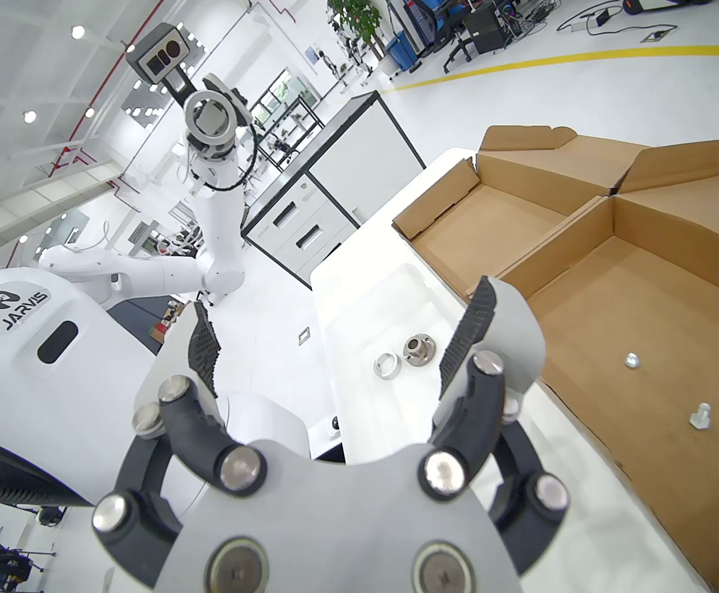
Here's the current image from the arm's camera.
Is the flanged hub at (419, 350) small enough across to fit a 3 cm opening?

no

